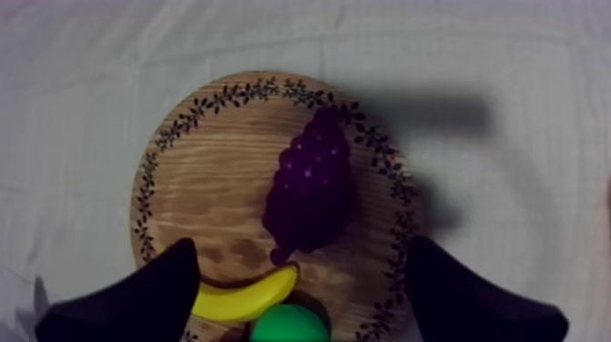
Quick question, how long is the grapes near x=309, y=186? Answer in a sentence. Answer: At full length, the grapes near x=309, y=186 measures close to 113 mm.
Edge to edge, how wide is the grapes near x=309, y=186? Answer in a sentence. Answer: The real width of the grapes near x=309, y=186 is roughly 64 mm.
What's the camera depth reading for the grapes near x=309, y=186? Answer in a sentence. Answer: From the lens, the grapes near x=309, y=186 is about 257 mm away.
